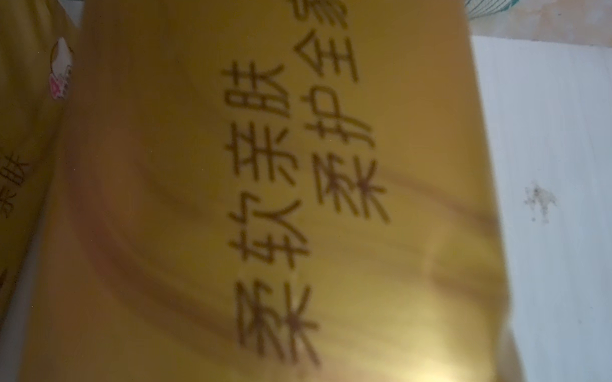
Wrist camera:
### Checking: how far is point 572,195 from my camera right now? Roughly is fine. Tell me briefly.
Looks like 17 centimeters.

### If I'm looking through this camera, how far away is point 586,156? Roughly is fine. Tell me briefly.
Depth: 18 centimeters.

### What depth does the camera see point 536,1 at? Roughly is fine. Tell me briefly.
The depth is 31 centimeters.

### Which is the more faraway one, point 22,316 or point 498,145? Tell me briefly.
Point 498,145, by depth.

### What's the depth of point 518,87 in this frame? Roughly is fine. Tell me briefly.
Around 19 centimeters.

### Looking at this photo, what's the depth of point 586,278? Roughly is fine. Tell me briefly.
Roughly 15 centimeters from the viewpoint.

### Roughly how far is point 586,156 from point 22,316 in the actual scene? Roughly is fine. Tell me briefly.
The distance is about 26 centimeters.

